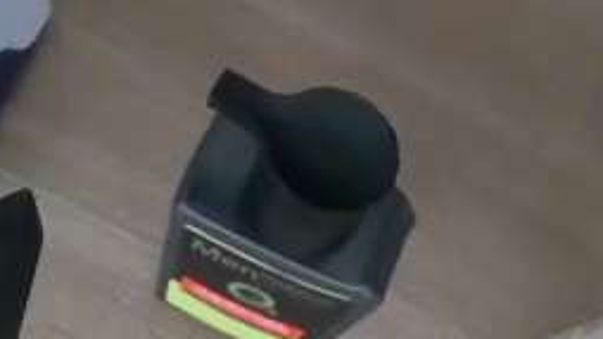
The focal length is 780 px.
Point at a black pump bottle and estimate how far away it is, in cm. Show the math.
Location: (290, 228)
Opposite edges: (183, 180), (399, 252)
Size in the image = √((399 − 183)² + (252 − 180)²) = 228 px
Actual size ≈ 6.0 cm
Depth = focal length × actual size / size in the image = 780 × 6.0 / 228 = 20.5 cm
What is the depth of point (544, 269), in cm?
33.4
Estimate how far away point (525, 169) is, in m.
0.347
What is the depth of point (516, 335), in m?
0.322
